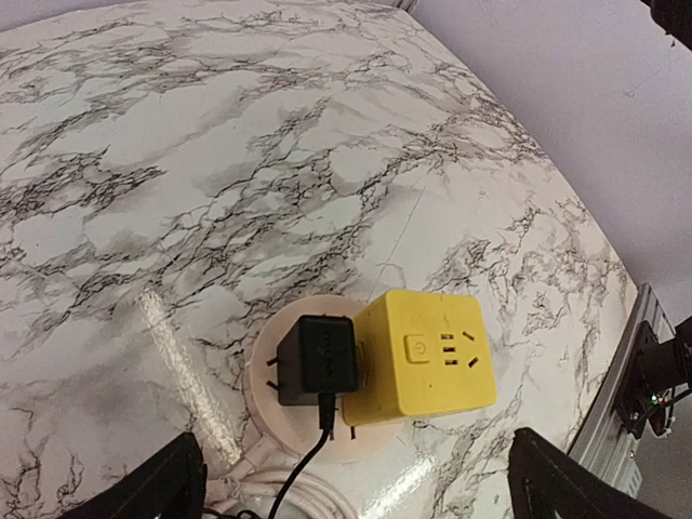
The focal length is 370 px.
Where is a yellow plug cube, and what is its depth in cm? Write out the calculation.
Location: (424, 350)
Edges: (403, 289), (421, 415)
Apparent size = √((421 - 403)² + (415 - 289)²) = 127 px
Actual size ≈ 5.8 cm
Distance = focal length · actual size / apparent size = 370 · 5.8 / 127 = 16.9 cm
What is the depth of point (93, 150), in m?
0.23
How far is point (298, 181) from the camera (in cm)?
29.3
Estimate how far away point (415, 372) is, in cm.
15.2
